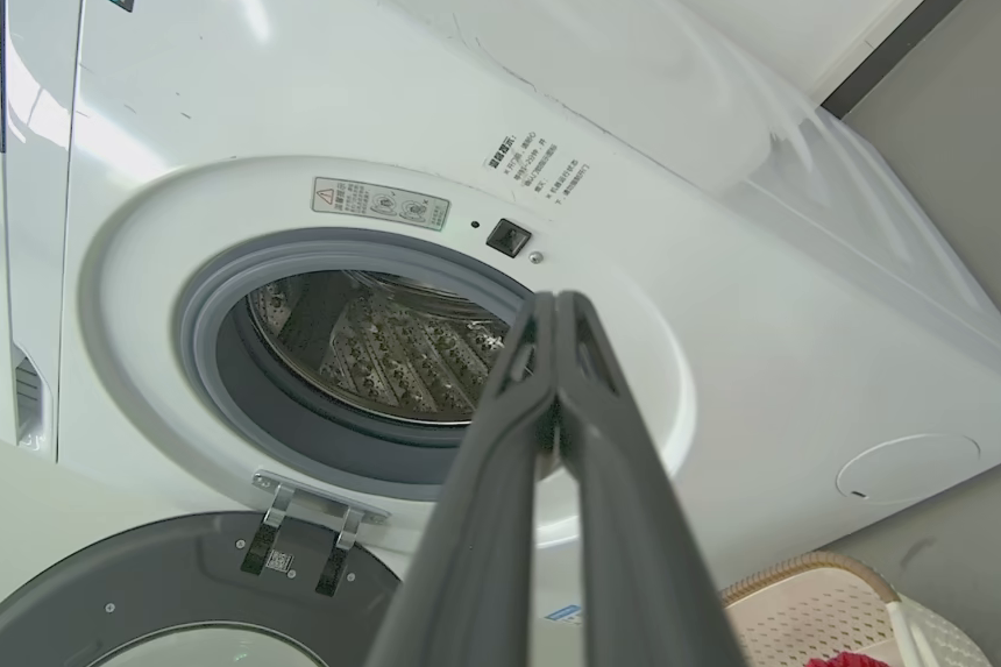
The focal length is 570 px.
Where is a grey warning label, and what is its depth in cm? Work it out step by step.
Position in the image: (343, 197)
Edges: (314, 192), (446, 213)
Span in the image = √((446 − 314)² + (213 − 192)²) = 134 px
Actual span ≈ 8.0 cm
Depth = focal length × actual span / span in the image = 570 × 8.0 / 134 = 34.0 cm
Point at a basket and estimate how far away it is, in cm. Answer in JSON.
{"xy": [814, 607], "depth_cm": 47.7}
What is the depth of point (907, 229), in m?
0.553
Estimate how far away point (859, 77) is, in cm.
85.0
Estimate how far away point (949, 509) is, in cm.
50.4
